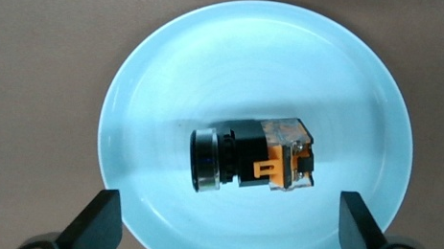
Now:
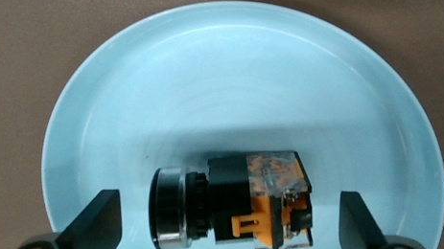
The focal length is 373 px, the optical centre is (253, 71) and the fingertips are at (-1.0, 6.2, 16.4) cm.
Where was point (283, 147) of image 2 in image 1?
[289, 115]
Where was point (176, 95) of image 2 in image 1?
[205, 74]
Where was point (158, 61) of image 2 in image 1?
[191, 48]
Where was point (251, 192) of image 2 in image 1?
[268, 144]
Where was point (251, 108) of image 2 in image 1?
[264, 85]
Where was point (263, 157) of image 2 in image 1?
[273, 123]
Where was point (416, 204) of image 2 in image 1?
[390, 160]
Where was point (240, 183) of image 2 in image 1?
[259, 138]
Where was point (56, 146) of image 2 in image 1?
[109, 115]
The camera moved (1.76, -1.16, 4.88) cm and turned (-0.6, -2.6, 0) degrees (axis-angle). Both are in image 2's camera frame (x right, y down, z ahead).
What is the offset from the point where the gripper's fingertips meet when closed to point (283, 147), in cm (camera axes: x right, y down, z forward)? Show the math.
Same point in image 1: (289, 115)
Lens distortion: small
With the camera's turn undone = (289, 115) rotated by (0.6, 2.6, 0) degrees = (306, 111)
Disparity in y = 111 - 147 = -36 px
Pixels from centre = 111 - 71 = 40 px
Depth = (focal length * move down - pixels from centre * move ahead) / disparity = (373 * (-1.16) - 40 * 4.88) / (-36) = (-432.68 - 195.2) / (-36) = -627.88 / (-36) = 17.4 cm
Right of the camera = (x - centre x) * depth / focal length = (283 - 253) * 17.4 / 373 = 1.4 cm
Down from the camera = (y - centre y) * depth / focal length = (147 - 71) * 17.4 / 373 = 3.5 cm
From the fingertips = (right, down, depth) - fingertips = (1.4, 3.5, 17.4) - (-1.0, 6.2, 16.4) = (2.4, -2.7, 1.0) cm
Between the fingers? no
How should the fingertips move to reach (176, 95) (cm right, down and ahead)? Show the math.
Same point in image 1: (205, 74)
Lens distortion: small
With the camera's turn undone = (205, 74) rotated by (0.6, 2.6, 0) degrees = (222, 70)
Disparity in x = 222 - 176 = 46 px
Pixels from centre = 222 - 253 = -31 px
Depth = (focal length * move right - pixels from centre * move ahead) / disparity = (373 * 1.76 - (-31) * 4.88) / 46 = (656.48 - (-151.28)) / 46 = 807.76 / 46 = 17.6 cm
Right of the camera = (x - centre x) * depth / focal length = (176 - 253) * 17.6 / 373 = -3.6 cm
Down from the camera = (y - centre y) * depth / focal length = (95 - 71) * 17.6 / 373 = 1.1 cm
From the fingertips = (right, down, depth) - fingertips = (-3.6, 1.1, 17.6) - (-1.0, 6.2, 16.4) = (-2.6, -5.1, 1.2) cm
Between the fingers? no
